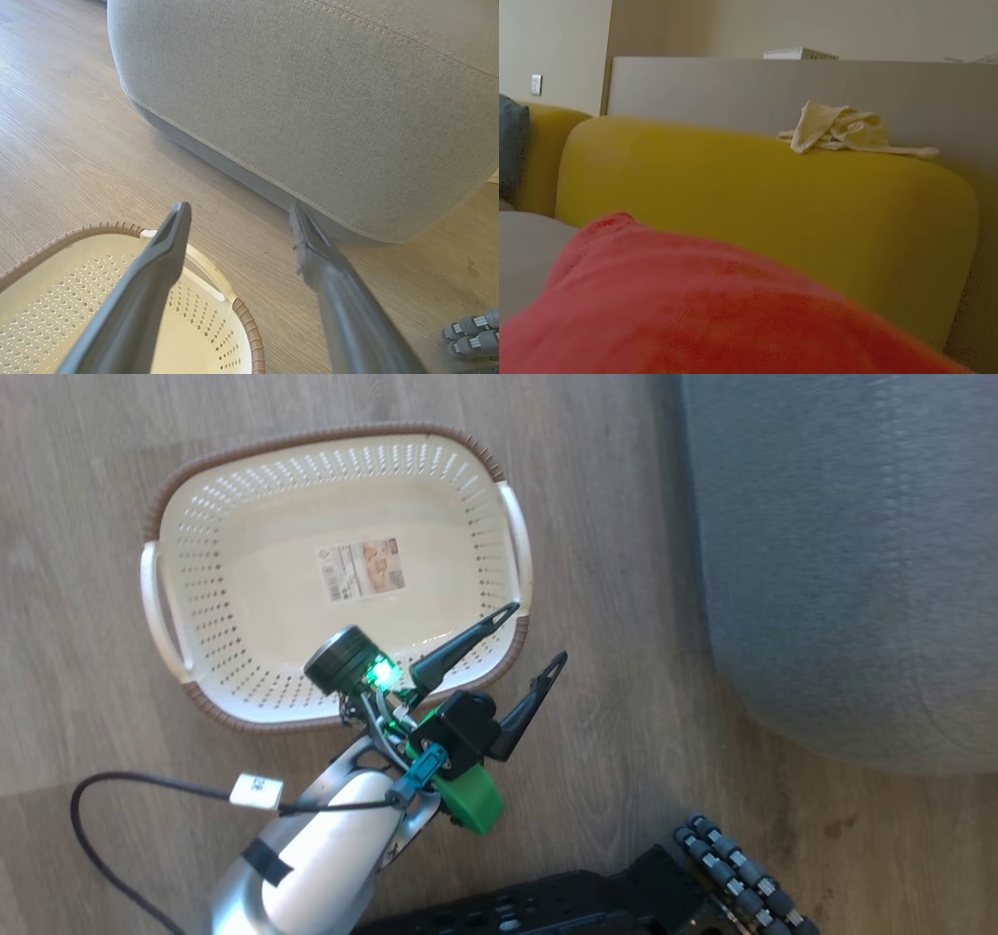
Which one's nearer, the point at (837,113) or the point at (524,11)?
It looks like the point at (837,113) is nearer.
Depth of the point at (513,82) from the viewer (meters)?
The camera is 2.24 m from the point at (513,82).
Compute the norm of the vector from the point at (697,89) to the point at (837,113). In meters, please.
Best guess: 0.58 m.
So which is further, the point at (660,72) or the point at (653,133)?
The point at (660,72) is farther.
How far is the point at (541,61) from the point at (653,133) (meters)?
Close to 1.09 m.
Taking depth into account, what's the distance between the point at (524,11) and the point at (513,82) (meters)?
Looks like 0.31 m.
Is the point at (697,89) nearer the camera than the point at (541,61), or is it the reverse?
It's the point at (697,89).
